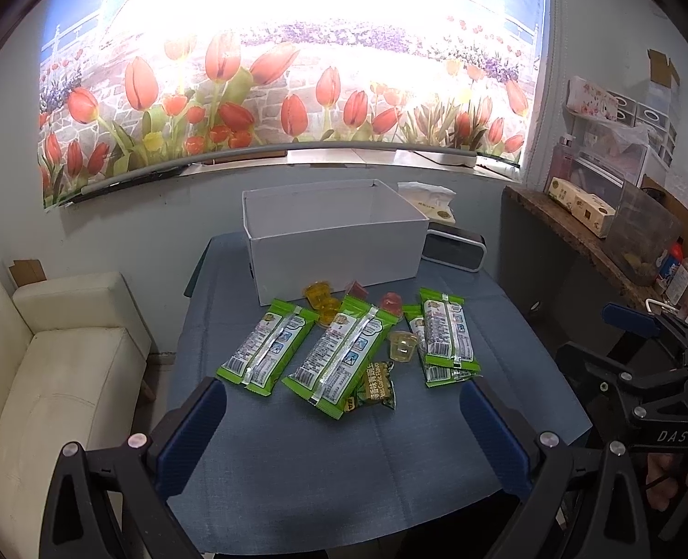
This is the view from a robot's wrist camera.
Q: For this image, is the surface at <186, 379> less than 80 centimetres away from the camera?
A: Yes
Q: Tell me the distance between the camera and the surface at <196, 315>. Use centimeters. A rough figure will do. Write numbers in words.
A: Forty centimetres
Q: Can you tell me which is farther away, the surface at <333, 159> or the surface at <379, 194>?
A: The surface at <333, 159>
